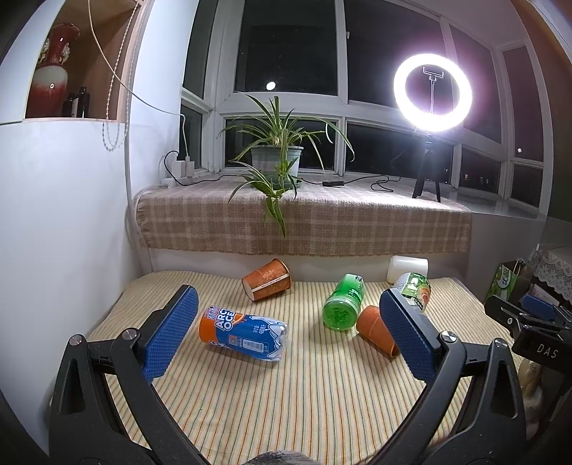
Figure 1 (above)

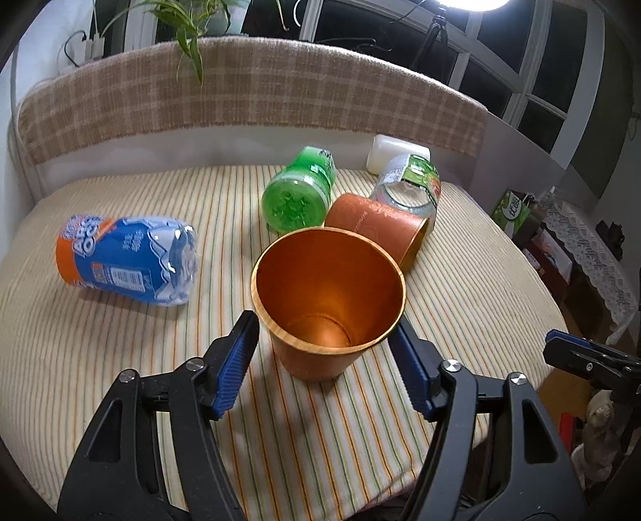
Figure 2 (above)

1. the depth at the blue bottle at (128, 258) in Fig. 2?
About 12.4 cm
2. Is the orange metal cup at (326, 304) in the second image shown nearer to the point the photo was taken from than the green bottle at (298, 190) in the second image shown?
Yes
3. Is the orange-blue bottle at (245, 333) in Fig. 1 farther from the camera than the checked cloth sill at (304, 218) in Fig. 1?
No
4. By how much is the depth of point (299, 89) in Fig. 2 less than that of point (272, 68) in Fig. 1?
71.7 cm
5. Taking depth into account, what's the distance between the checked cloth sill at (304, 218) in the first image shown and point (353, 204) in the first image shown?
About 11.3 cm
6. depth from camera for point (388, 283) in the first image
About 50.2 cm
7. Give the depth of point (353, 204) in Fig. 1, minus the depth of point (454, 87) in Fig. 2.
-55.9 cm
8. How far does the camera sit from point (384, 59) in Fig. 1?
About 96.1 cm
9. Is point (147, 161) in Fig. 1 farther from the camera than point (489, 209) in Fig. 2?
No
